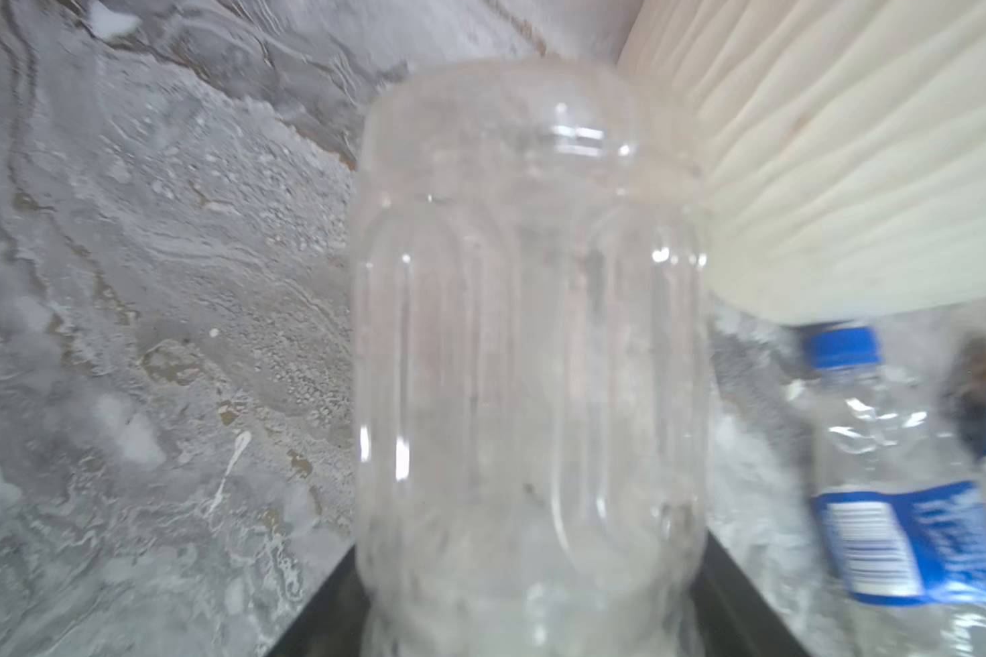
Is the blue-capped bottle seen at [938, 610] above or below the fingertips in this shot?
below
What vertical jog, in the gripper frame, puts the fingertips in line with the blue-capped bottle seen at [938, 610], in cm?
down 10.5 centimeters
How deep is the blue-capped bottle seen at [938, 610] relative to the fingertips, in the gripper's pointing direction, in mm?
roughly 42 millimeters
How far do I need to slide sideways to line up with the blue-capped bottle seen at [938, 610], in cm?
right 16.6 centimeters
